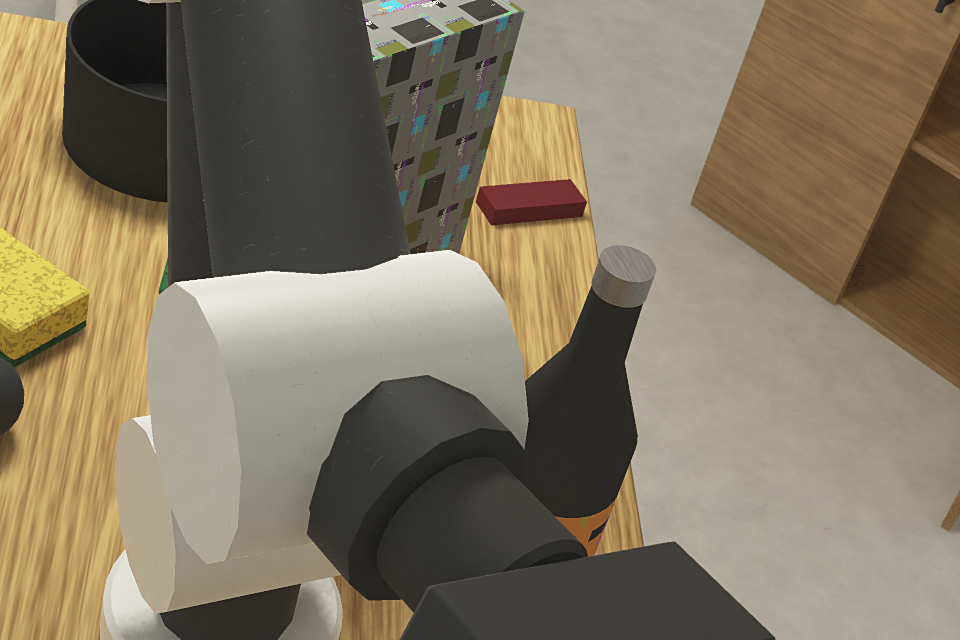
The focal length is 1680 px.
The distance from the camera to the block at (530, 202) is 54.7 inches.
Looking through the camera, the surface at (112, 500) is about 41.9 inches away.
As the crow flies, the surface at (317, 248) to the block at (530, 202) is 29.9 inches.
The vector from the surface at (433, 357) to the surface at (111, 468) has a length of 20.6 inches.
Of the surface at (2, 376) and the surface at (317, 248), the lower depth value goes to the surface at (317, 248).
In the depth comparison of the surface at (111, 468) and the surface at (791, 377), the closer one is the surface at (111, 468).
